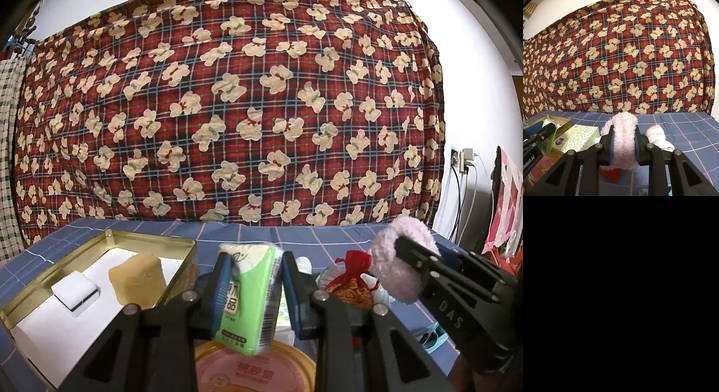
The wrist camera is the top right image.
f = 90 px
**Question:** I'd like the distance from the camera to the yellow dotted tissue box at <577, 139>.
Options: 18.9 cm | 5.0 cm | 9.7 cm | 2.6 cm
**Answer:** 18.9 cm

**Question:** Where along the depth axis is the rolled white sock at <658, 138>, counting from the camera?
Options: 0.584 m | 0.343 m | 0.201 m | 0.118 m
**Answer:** 0.201 m

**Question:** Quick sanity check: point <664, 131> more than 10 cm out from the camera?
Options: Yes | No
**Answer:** Yes

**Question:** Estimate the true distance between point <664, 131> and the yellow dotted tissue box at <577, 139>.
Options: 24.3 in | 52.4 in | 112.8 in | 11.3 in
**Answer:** 11.3 in

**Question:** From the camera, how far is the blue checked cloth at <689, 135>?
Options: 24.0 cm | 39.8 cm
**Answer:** 24.0 cm

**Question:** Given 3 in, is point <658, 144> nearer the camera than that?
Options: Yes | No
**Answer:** No

